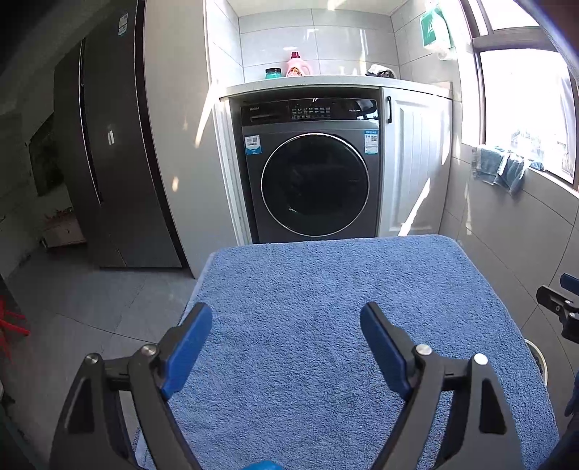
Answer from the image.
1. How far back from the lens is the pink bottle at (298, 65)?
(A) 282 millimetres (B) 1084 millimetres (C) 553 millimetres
(B) 1084 millimetres
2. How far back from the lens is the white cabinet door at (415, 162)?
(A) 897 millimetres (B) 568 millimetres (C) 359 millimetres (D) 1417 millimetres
(A) 897 millimetres
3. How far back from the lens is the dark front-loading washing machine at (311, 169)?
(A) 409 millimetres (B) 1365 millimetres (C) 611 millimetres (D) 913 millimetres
(D) 913 millimetres
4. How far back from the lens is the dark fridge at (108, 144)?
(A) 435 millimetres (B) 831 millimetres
(B) 831 millimetres
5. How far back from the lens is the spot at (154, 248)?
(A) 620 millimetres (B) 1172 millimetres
(B) 1172 millimetres
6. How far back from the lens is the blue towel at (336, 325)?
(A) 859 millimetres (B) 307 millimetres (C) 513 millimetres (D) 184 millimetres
(B) 307 millimetres
